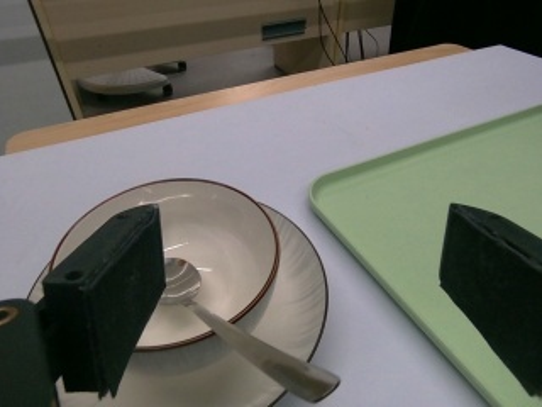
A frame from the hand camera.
- How far back from the lens is the bowl near (227, 224)? Measure in cm. Just the number.
= 22.6
- Estimate depth: pixel (388, 27). Measure in cm. Just the number.
= 175.2
- Range to pixel (117, 85)? Measure in cm. Just the number.
= 169.0
- How far is pixel (336, 102) from where the picture was taken? Measure in cm. Just the number.
= 48.1
- How far does pixel (525, 295) lie from the point of view of this shot? Measure in cm. Just the number.
= 7.1
- distance from camera to pixel (261, 375)? Measure in cm. Just the number.
= 20.0
- Work out how far pixel (436, 53) is from the camera's viewpoint. Measure in cm. Just the number.
= 68.7
